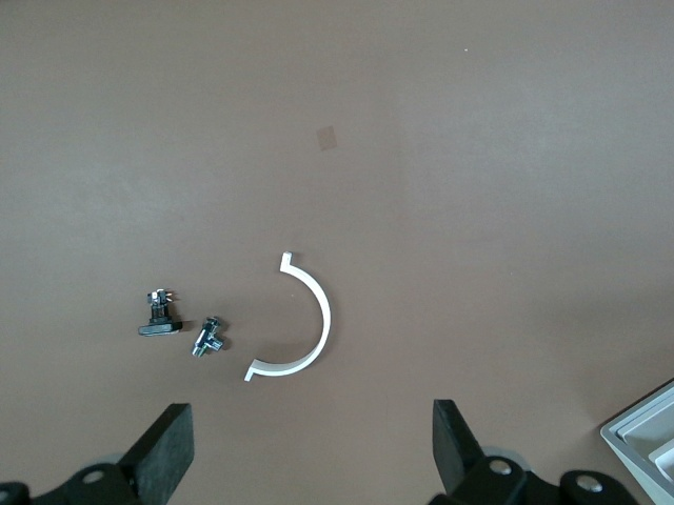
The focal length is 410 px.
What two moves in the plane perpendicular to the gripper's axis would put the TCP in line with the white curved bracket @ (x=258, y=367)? Move 4.2 inches left and 5.2 inches down.
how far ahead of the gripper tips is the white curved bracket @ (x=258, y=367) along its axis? Roughly 16.0 inches ahead of the tips.
